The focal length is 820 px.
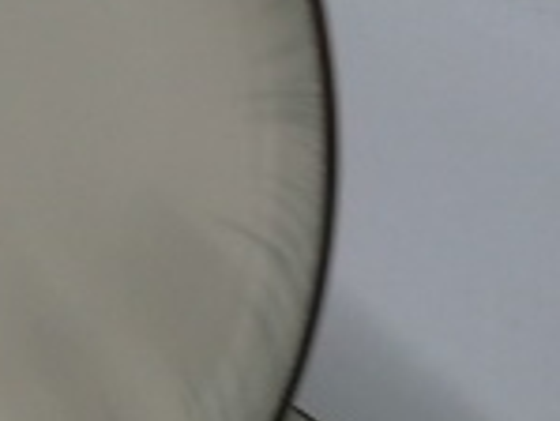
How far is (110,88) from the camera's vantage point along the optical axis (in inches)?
5.38

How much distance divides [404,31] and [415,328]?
0.597 ft

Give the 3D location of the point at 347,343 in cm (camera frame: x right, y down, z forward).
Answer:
(2.0, 4.0, 24.6)

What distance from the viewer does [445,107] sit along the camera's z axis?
34.1 centimetres

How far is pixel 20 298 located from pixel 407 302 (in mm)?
139

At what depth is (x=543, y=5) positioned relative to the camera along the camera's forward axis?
406 mm

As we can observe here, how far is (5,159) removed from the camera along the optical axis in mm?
152

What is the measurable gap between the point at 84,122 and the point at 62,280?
0.099 feet

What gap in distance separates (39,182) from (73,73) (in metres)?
0.02

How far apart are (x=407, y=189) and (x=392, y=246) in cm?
3.1

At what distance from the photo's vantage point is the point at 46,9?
0.460ft

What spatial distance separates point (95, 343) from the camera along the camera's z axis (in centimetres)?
14.5

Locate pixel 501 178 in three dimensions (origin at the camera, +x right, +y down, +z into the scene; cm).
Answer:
(8.0, -1.1, 30.5)

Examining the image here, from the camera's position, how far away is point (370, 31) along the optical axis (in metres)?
0.39

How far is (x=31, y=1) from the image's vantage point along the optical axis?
142mm

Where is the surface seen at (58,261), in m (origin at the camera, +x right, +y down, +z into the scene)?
(-0.041, 0.009, 0.149)

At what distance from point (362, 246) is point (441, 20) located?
0.16m

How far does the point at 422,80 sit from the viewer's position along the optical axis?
0.36 metres
